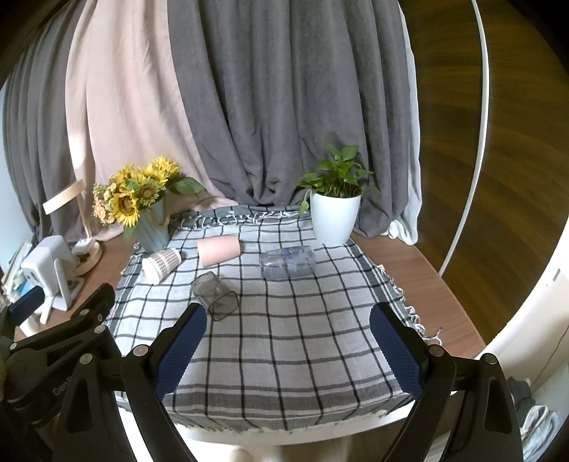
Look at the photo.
depth reading for the spot at pixel (119, 304): 16.4 inches
distance between the spot at pixel (410, 196) and the spot at pixel (283, 406): 24.9 inches
the spot at pixel (410, 196) depth value: 23.0 inches
